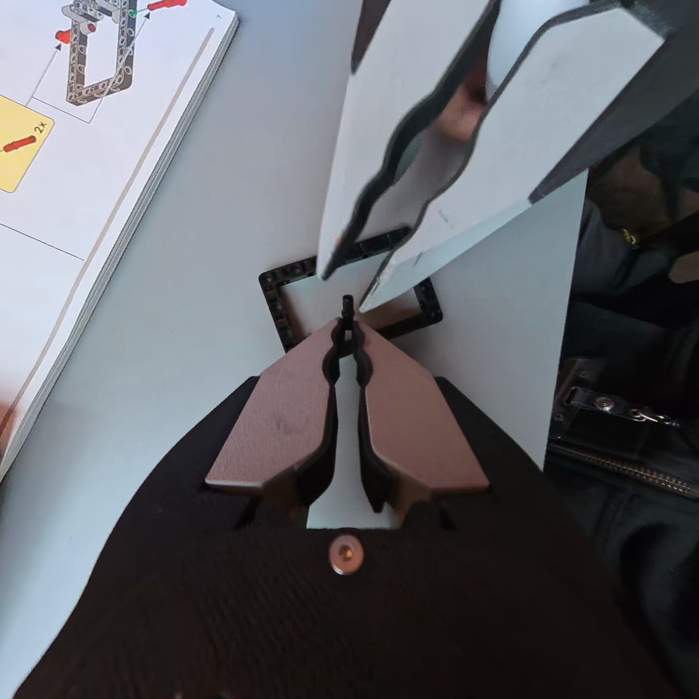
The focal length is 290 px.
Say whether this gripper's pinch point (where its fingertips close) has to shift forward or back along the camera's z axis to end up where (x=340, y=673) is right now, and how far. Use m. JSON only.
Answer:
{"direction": "back", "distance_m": 0.114}

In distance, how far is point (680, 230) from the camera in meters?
0.357

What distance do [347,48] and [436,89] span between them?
13.0cm

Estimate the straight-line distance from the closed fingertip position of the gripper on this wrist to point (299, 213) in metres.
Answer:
0.067

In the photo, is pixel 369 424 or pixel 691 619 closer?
pixel 369 424

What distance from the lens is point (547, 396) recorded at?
0.576 ft

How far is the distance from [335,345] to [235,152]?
12.8cm

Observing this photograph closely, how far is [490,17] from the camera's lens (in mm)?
78

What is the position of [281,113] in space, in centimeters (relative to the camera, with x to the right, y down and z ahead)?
(-3.8, -13.0, 16.2)

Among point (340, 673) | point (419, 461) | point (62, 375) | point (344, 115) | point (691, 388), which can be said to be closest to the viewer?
point (340, 673)

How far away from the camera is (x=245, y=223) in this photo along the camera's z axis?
15.9cm

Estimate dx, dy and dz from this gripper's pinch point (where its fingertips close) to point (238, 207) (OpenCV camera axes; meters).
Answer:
(-0.060, -0.062, 0.006)

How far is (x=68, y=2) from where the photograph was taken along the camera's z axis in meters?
0.148

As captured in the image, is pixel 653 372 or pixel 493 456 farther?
pixel 653 372

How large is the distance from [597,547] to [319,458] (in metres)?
0.220

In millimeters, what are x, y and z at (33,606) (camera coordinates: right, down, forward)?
(-152, 124, 141)

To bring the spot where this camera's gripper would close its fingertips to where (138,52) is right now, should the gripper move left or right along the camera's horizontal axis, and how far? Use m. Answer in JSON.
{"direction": "left", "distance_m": 0.108}

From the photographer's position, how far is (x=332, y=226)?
106 mm

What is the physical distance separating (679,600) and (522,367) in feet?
0.496

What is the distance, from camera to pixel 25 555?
0.142 m

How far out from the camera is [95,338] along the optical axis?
0.149 m

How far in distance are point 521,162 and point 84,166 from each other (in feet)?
0.641

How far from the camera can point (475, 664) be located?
0.039m

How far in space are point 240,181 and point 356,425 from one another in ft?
0.483

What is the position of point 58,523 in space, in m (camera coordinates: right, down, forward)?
(-0.143, 0.085, 0.144)

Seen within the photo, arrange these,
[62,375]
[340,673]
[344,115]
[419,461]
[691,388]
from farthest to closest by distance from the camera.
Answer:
1. [691,388]
2. [62,375]
3. [344,115]
4. [419,461]
5. [340,673]
